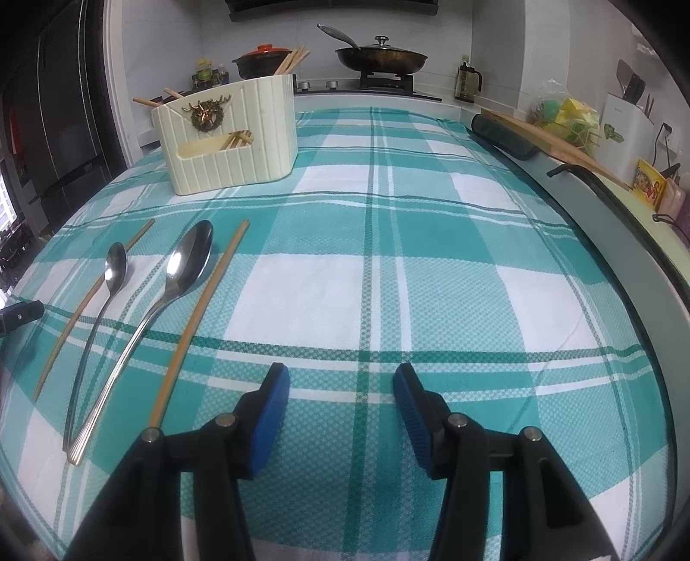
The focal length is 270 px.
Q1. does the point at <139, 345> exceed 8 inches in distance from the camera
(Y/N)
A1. N

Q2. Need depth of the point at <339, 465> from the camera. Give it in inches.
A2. Approx. 3.8 inches

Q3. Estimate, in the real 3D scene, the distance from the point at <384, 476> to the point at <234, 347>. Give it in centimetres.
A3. Approx. 10.1 centimetres

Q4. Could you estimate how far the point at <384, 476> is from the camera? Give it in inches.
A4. Approx. 3.7 inches

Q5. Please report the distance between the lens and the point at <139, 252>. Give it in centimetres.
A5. Approx. 20.0 centimetres

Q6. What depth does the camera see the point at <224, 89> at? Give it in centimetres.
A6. Approx. 18.6 centimetres

